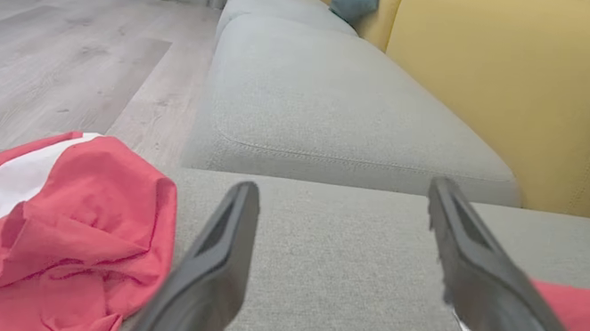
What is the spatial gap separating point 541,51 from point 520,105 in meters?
0.110

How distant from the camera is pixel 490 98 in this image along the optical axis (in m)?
0.920

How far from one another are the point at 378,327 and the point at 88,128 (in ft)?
3.944

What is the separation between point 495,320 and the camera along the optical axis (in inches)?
2.67

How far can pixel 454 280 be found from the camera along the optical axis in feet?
0.267

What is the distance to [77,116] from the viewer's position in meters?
1.351

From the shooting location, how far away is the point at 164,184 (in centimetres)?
32.3

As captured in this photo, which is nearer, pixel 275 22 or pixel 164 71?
pixel 275 22

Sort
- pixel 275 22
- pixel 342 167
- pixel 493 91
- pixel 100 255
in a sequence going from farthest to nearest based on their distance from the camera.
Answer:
pixel 275 22 → pixel 493 91 → pixel 342 167 → pixel 100 255

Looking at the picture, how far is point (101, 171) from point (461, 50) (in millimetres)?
994

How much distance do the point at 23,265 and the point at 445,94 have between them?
1.067 metres

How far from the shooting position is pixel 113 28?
7.701 feet

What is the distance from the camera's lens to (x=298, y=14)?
1.744 metres

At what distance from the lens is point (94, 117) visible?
1373 millimetres

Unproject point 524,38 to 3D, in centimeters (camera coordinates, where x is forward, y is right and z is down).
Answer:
(84.3, 47.1, -26.2)

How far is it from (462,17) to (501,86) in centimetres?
31.2

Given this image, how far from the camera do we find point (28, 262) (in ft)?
0.823

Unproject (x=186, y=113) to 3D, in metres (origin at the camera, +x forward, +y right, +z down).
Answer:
(1.529, -0.364, -0.178)

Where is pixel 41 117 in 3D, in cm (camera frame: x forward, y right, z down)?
(129.1, -71.0, -13.5)

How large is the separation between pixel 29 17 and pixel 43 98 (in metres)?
1.064

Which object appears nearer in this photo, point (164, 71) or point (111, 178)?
point (111, 178)

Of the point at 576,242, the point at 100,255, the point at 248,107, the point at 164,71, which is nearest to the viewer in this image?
the point at 100,255

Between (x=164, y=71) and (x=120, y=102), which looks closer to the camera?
(x=120, y=102)
